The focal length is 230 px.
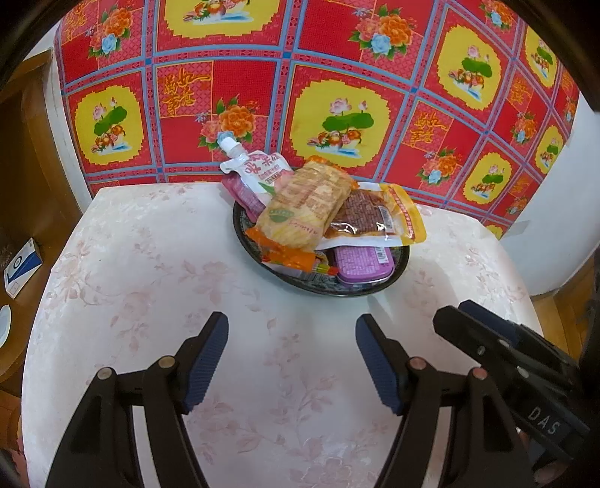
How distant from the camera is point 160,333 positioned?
13.9 centimetres

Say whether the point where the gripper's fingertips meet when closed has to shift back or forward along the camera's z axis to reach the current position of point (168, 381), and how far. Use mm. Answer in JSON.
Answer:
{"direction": "back", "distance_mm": 68}

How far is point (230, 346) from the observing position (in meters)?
0.145

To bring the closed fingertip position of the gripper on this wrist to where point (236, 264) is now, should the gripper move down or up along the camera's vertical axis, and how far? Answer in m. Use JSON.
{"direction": "up", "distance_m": 0.028}

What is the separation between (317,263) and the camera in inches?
6.22

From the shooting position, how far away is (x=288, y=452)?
104mm

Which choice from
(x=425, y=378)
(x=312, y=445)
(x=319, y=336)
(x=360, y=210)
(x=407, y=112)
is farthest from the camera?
(x=407, y=112)

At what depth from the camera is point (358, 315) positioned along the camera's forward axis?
0.175 metres

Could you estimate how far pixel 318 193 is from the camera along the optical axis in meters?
0.154

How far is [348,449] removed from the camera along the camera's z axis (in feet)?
0.353

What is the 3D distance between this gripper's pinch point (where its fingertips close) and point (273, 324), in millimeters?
35

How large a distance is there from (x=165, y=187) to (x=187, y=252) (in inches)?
4.35

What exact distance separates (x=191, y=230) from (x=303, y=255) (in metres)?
0.124

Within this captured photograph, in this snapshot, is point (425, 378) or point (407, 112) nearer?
point (425, 378)

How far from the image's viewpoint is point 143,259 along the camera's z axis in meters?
0.173

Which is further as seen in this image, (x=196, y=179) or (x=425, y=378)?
(x=196, y=179)

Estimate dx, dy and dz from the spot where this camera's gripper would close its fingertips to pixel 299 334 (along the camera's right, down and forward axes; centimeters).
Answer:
(0.7, 2.1, 2.8)

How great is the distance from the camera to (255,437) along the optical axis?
10.8 centimetres

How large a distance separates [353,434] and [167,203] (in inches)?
10.60

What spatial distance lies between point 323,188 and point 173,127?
0.643 feet

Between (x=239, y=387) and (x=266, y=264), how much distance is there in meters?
0.088

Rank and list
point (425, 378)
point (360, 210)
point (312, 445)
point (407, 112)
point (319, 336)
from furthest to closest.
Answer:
point (407, 112)
point (360, 210)
point (319, 336)
point (312, 445)
point (425, 378)

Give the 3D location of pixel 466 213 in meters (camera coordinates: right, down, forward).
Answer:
(0.338, -0.082, 0.340)

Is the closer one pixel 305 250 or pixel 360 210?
pixel 305 250

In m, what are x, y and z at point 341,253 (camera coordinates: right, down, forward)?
(0.041, -0.002, 0.180)

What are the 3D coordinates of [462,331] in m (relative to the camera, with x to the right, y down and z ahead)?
(0.095, 0.042, 0.096)

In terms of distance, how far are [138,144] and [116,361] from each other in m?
0.248
